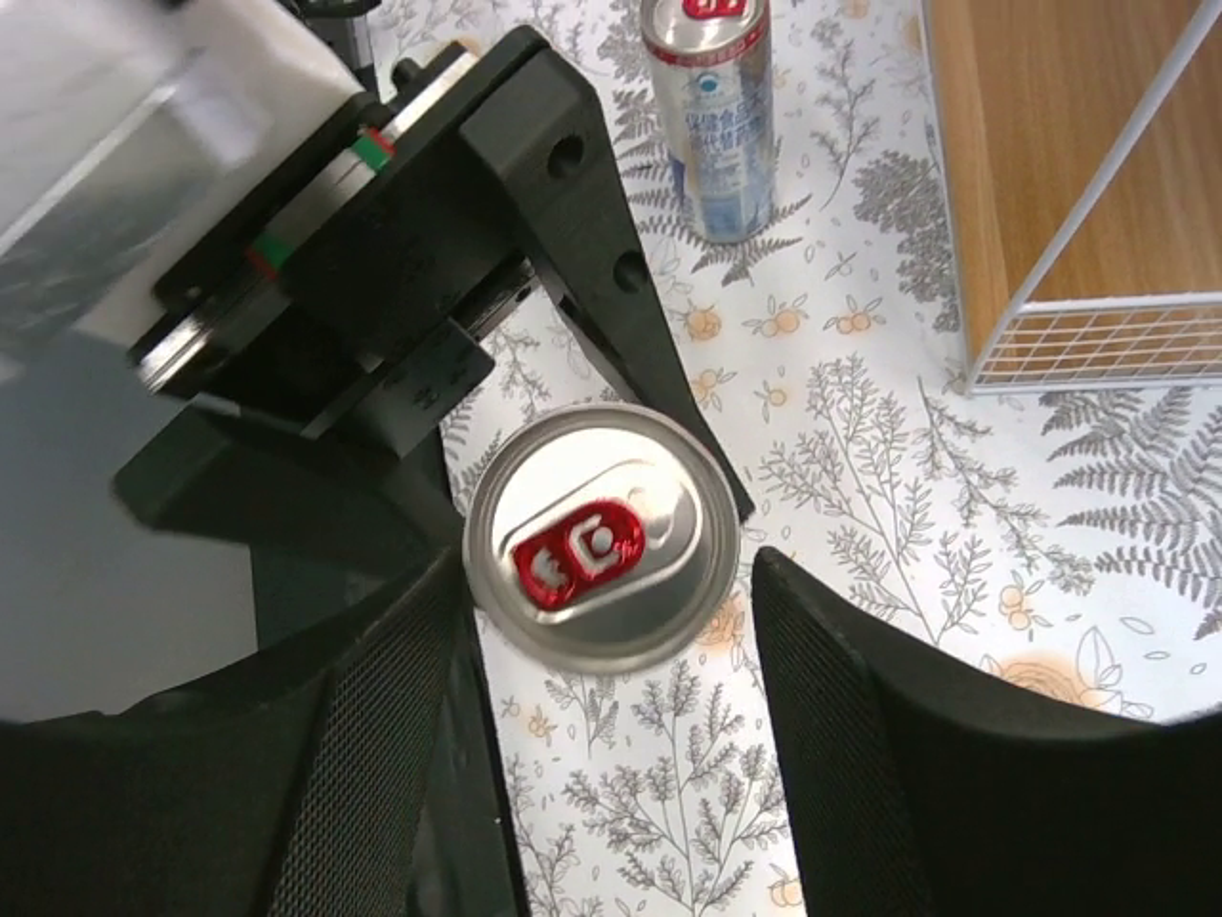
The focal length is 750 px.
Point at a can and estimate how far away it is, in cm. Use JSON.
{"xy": [600, 535], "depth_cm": 14.0}
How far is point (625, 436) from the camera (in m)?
0.14
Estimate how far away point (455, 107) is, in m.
0.12
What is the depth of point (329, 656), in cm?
9.0
